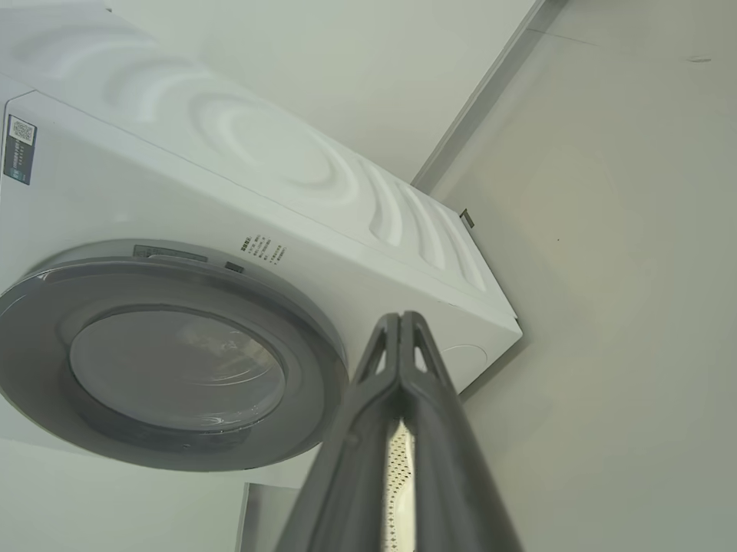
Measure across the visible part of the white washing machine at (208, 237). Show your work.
True size ≈ 66.0 cm
Endpoints: (175, 469), (231, 82)
Size in the image = sqrt((231 - 175)^2 + (469 - 82)^2) = 391 px
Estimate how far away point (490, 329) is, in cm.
59.4
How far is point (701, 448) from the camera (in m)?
0.382
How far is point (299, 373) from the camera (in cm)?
54.5
